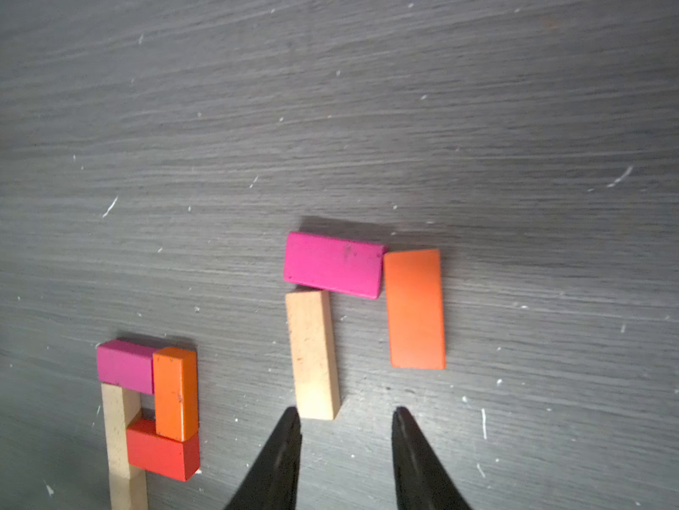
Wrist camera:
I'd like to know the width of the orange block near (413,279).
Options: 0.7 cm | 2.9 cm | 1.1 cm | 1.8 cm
2.9 cm
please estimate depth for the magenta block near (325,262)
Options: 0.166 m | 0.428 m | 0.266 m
0.166 m
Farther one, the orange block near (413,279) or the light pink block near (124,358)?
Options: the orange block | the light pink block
the light pink block
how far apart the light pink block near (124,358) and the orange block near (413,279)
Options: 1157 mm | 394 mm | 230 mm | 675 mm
230 mm
